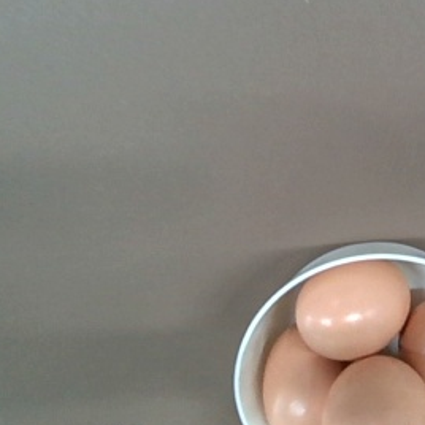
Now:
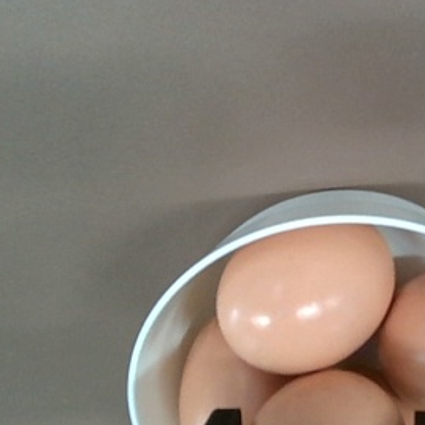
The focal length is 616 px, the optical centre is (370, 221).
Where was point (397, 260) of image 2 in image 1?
[412, 291]
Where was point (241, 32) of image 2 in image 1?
[311, 139]
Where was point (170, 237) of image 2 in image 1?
[256, 273]
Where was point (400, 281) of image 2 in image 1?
[414, 302]
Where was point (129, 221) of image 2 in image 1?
[228, 262]
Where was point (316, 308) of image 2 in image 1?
[360, 316]
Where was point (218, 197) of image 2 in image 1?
[290, 246]
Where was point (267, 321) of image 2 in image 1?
[329, 322]
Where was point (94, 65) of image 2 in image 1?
[215, 160]
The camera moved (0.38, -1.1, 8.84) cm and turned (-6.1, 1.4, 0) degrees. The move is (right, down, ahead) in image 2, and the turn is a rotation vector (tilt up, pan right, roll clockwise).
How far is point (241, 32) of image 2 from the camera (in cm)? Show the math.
Match in image 1: (311, 139)
Lens distortion: small
Without the rotation = (311, 139) rotated by (6.1, -1.4, 0) degrees = (294, 71)
Shift in x = 294 - 241 = 53 px
Pixels from centre = 294 - 370 = -76 px
Depth = (focal length * move right - pixels from centre * move ahead) / shift = (616 * 0.38 - (-76) * 8.84) / 53 = (234.08 - (-671.84)) / 53 = 905.92 / 53 = 17.1 cm
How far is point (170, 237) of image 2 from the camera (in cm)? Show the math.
Match in image 1: (256, 273)
Lens distortion: small
Without the rotation = (256, 273) rotated by (6.1, -1.4, 0) degrees = (241, 207)
Shift in x = 241 - 170 = 71 px
Pixels from centre = 241 - 370 = -129 px
Depth = (focal length * move right - pixels from centre * move ahead) / shift = (616 * 0.38 - (-129) * 8.84) / 71 = (234.08 - (-1140.36)) / 71 = 1374.44 / 71 = 19.4 cm
